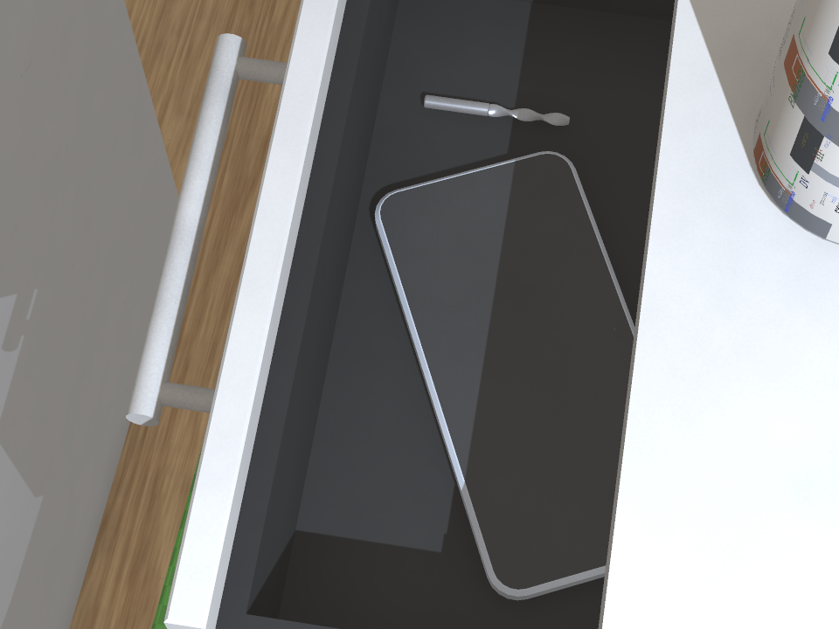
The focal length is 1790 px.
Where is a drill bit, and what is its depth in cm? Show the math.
Position in the image: (492, 110)
Opposite edges: (424, 100), (569, 121)
Size in pixels = √((569 − 424)² + (121 − 100)²) = 147 px
Real size ≈ 5.5 cm
Depth = focal length × real size / size in pixels = 1790 × 5.5 / 147 = 67.0 cm
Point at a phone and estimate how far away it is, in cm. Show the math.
Position in the image: (518, 359)
Opposite edges: (471, 170), (600, 576)
Size in pixels = √((600 − 471)² + (576 − 170)²) = 426 px
Real size ≈ 15.8 cm
Depth = focal length × real size / size in pixels = 1790 × 15.8 / 426 = 66.4 cm
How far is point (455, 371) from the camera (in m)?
0.627
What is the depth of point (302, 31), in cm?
58.2
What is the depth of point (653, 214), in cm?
53.2
